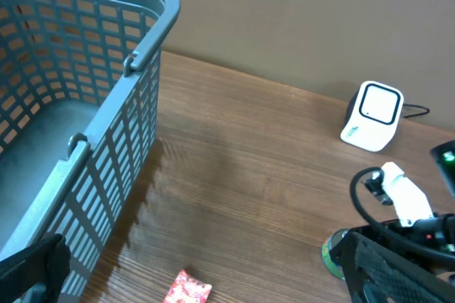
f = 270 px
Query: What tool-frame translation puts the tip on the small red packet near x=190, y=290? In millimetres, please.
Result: 22 to the left / 263 down / 181 forward
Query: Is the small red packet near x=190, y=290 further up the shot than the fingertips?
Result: no
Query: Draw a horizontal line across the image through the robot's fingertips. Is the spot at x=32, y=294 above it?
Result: no
